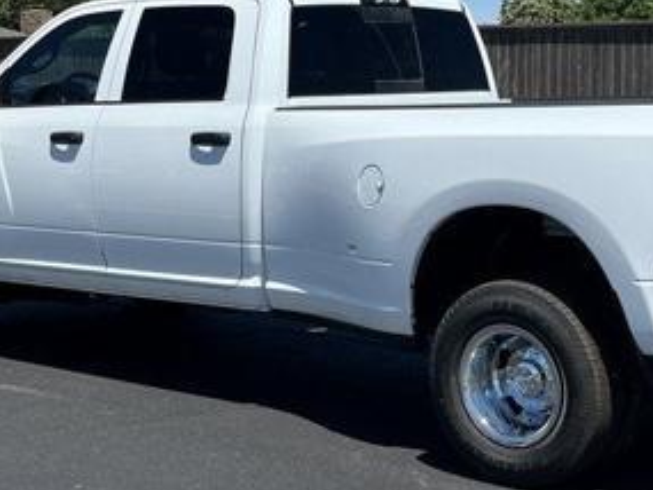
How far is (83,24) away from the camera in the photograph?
285 inches

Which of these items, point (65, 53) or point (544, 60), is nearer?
point (65, 53)

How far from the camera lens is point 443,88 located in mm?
7109

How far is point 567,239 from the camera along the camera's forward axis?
5.30 metres

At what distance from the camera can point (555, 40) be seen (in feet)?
54.8

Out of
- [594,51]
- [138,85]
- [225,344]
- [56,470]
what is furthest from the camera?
[594,51]

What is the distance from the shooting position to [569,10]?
254 ft

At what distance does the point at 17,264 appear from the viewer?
7442 mm

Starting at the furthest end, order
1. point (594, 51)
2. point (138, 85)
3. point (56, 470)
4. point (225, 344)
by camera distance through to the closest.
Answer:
point (594, 51) > point (225, 344) > point (138, 85) > point (56, 470)

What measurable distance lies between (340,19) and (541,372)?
7.32 feet

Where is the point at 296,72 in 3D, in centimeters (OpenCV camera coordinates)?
(-14, -81, 638)

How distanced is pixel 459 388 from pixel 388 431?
865mm

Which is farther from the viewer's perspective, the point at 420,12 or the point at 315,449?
the point at 420,12

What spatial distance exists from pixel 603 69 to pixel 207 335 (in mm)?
9156

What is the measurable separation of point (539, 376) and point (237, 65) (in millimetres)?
2117

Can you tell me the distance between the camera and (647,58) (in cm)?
1585

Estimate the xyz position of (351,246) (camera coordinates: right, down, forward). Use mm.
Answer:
(109, 4, 5770)

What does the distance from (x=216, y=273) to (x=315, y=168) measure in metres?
0.85

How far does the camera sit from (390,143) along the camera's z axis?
18.1 feet

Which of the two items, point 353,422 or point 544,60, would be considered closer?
point 353,422

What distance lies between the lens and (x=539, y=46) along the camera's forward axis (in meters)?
16.8

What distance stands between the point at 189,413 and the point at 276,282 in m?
0.90

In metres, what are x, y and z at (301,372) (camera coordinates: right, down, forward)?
(-0.13, 0.70, 7.49)
